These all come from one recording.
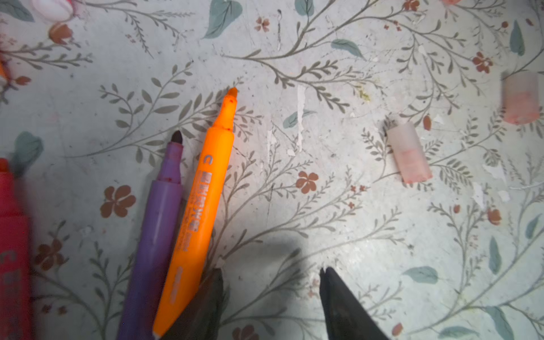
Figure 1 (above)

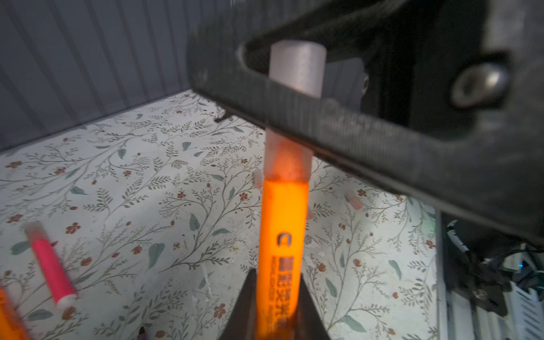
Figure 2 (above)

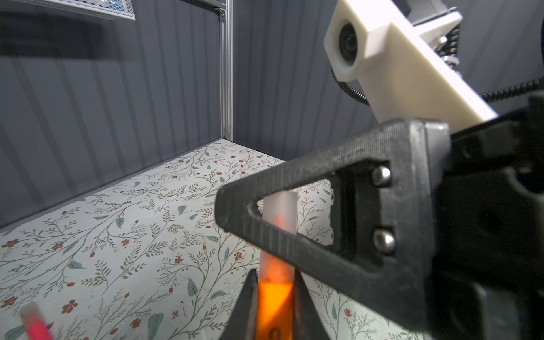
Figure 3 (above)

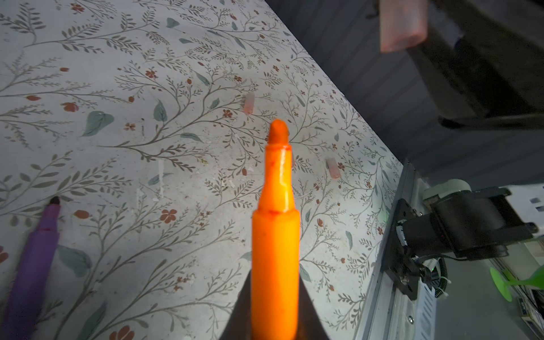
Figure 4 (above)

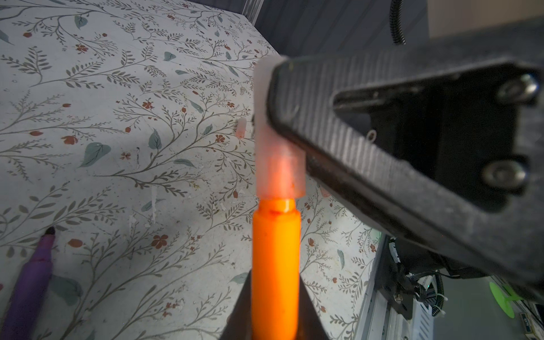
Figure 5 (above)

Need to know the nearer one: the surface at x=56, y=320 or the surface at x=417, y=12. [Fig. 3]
The surface at x=417, y=12.

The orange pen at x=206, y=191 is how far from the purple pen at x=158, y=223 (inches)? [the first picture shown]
1.0 inches.

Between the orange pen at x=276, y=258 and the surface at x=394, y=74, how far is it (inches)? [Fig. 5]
2.1 inches.

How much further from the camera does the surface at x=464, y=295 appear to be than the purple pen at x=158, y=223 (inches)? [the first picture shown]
1.4 inches.

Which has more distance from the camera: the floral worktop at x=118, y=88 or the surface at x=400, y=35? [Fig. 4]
The floral worktop at x=118, y=88.

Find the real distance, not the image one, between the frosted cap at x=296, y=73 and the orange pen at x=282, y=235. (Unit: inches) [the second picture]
1.8 inches.

